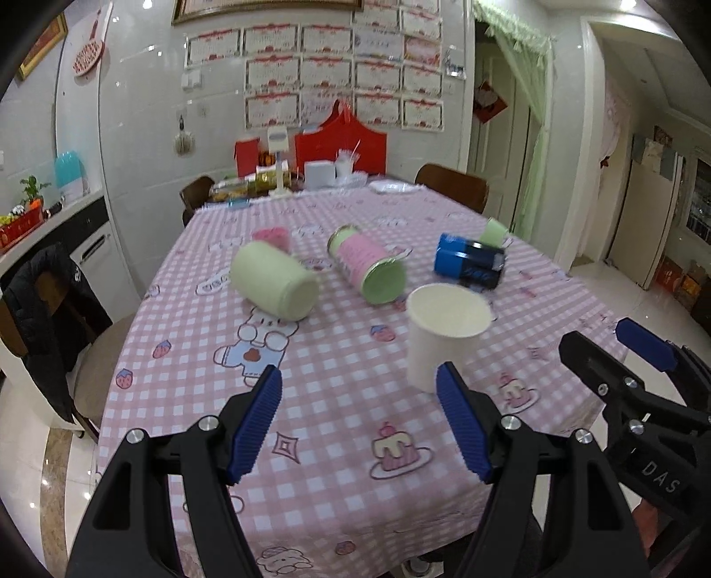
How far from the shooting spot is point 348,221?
2.050ft

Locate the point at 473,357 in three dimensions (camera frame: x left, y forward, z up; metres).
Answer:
(-0.131, 0.286, -0.068)

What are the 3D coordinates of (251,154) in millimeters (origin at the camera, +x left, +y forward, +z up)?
(460, 999, 619)

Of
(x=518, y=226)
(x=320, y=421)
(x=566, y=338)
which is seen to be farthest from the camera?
(x=518, y=226)

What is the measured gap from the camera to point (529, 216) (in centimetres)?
196.8

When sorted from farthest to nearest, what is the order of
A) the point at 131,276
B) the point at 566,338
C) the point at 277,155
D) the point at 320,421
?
the point at 131,276
the point at 277,155
the point at 320,421
the point at 566,338

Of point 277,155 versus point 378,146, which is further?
point 378,146

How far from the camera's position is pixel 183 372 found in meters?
0.250

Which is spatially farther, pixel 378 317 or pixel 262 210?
pixel 262 210

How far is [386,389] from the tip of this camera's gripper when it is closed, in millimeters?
135

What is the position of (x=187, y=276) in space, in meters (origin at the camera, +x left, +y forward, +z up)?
(0.299, 0.413, 0.037)

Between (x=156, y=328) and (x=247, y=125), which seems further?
(x=247, y=125)

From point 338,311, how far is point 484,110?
2.522 meters

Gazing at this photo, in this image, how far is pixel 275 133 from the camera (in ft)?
2.373

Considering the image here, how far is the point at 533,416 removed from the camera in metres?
0.214

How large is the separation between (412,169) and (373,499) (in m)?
1.603

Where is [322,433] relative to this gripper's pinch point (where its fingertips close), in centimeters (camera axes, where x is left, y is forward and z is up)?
(3.0, 8.0, -8.0)

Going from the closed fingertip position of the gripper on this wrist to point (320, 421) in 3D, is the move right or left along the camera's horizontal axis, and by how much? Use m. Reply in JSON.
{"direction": "left", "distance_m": 0.032}

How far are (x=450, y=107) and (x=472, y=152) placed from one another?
39.72 inches

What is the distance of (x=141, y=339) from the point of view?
0.280 meters

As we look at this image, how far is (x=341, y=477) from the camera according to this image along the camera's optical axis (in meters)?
0.178

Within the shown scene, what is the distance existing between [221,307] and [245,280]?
7.1 centimetres

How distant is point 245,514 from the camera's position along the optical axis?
142mm

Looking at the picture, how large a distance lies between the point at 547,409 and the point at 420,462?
0.150 metres

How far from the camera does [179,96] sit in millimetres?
815

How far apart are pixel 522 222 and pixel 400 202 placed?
186.2 cm

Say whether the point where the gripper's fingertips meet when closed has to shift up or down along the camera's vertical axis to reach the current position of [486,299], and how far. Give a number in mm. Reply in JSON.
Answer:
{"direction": "up", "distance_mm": 31}
